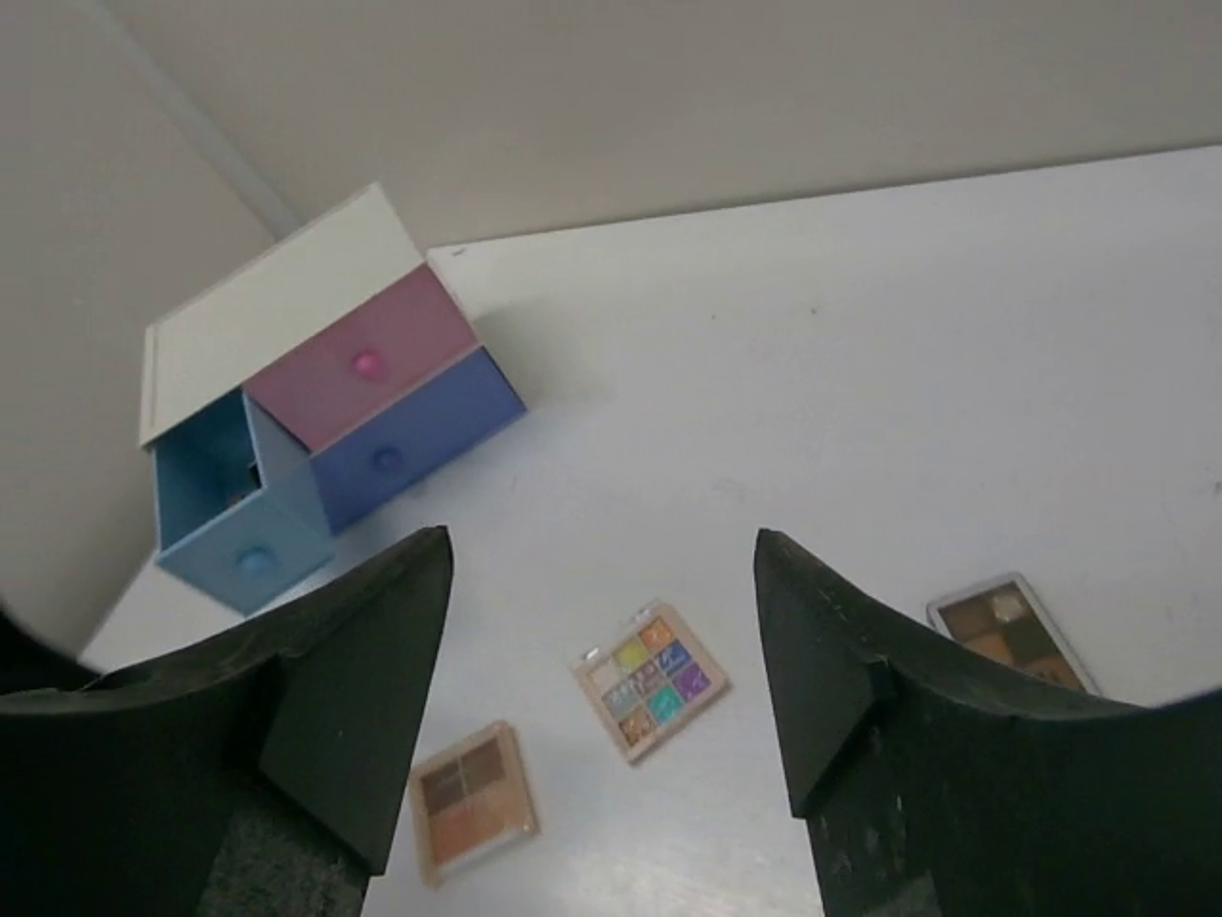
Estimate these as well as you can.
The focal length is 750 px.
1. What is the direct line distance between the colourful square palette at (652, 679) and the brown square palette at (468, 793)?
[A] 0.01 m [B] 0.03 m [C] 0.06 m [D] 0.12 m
[D]
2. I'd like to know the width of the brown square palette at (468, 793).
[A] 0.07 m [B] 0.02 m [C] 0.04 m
[A]
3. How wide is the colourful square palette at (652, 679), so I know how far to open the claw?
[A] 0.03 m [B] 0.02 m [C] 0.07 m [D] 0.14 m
[C]
